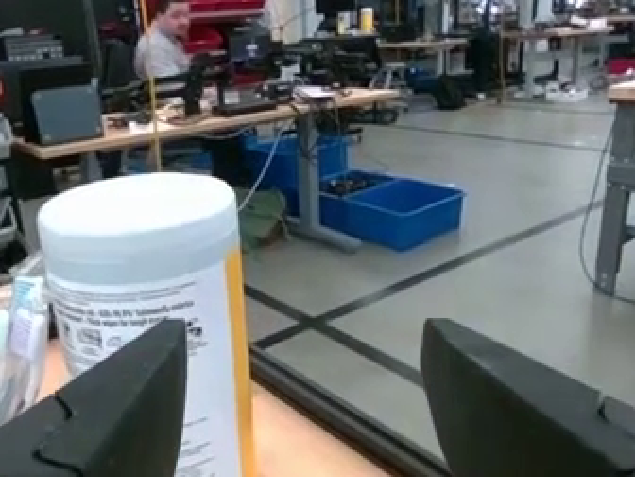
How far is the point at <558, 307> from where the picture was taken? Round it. Close to 2.52 metres.
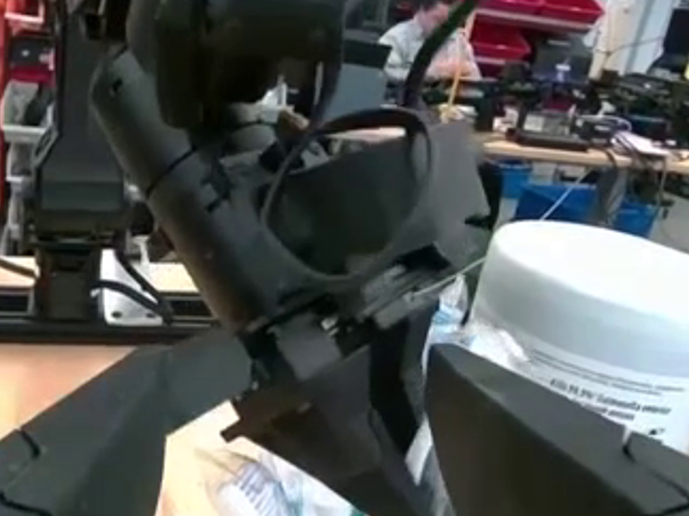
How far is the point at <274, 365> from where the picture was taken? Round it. Close to 0.21 metres.
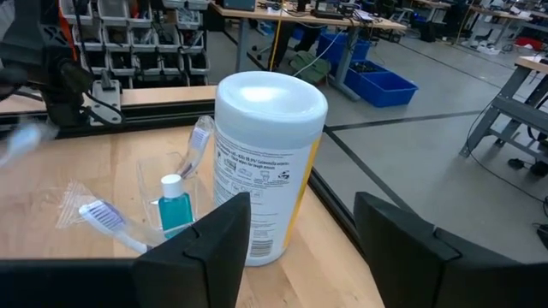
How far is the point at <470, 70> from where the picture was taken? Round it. Close to 4.65 metres.
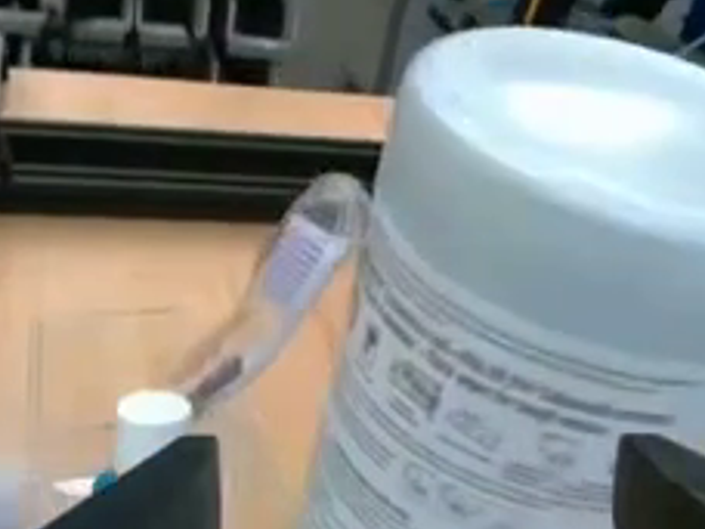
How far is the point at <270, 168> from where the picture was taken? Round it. Close to 0.59 metres.
